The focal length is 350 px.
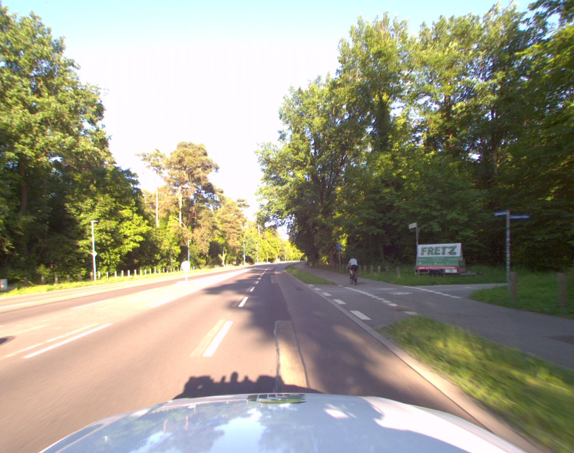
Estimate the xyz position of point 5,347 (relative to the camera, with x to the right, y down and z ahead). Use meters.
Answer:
(-5.27, 2.23, 6.21)

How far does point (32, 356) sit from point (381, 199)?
91.2 ft

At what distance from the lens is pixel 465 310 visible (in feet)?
33.2

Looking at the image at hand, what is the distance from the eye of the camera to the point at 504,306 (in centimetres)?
1066

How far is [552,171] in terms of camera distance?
24.3m

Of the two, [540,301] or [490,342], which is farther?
[540,301]

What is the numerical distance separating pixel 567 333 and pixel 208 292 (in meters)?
14.1

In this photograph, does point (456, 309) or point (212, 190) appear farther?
point (212, 190)

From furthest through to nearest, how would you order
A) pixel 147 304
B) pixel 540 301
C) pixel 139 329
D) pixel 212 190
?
pixel 212 190
pixel 147 304
pixel 540 301
pixel 139 329

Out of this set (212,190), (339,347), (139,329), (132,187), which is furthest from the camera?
(212,190)

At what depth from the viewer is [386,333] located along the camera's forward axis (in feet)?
23.5

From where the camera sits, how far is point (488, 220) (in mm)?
23658

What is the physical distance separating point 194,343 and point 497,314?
7.71 m

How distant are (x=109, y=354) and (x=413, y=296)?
11.3 meters

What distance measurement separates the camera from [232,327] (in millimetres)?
8077

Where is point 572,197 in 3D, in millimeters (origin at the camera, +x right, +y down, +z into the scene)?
(17803, -1690, 23362)

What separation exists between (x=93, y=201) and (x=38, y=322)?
27732mm

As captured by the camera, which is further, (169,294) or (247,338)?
(169,294)

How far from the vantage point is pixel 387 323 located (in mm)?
8241

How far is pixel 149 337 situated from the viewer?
6926 mm

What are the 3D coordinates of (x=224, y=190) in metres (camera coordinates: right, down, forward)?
(-12.32, -6.73, 69.07)

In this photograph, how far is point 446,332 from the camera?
6.57 m

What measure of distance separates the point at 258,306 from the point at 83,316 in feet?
17.2
